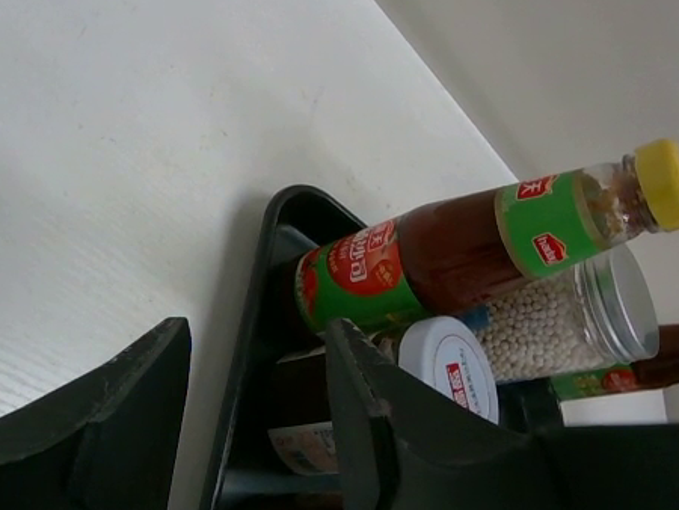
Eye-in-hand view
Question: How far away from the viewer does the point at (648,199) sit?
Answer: 8.7 inches

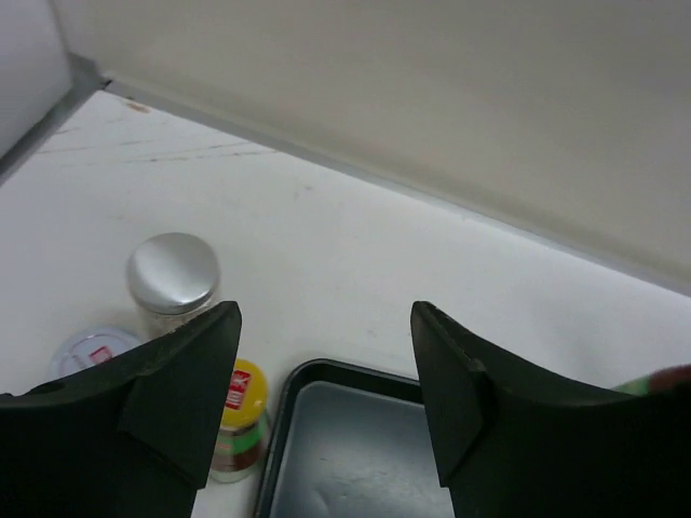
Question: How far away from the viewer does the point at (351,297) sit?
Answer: 18.3 inches

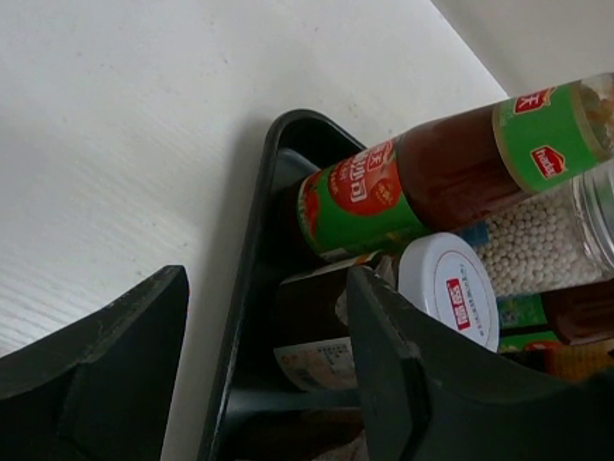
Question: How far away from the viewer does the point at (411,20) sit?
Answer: 19.5 inches

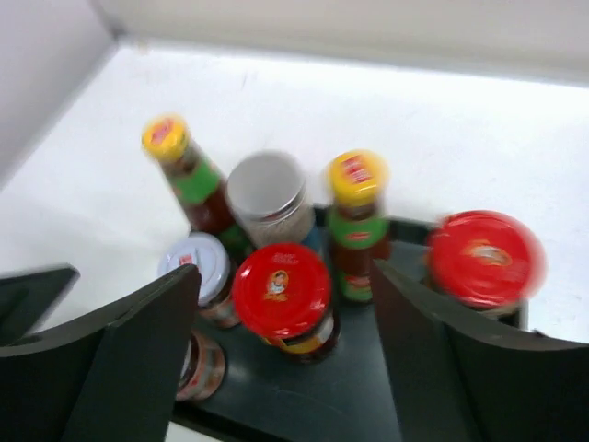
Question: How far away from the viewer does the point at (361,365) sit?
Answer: 13.2 inches

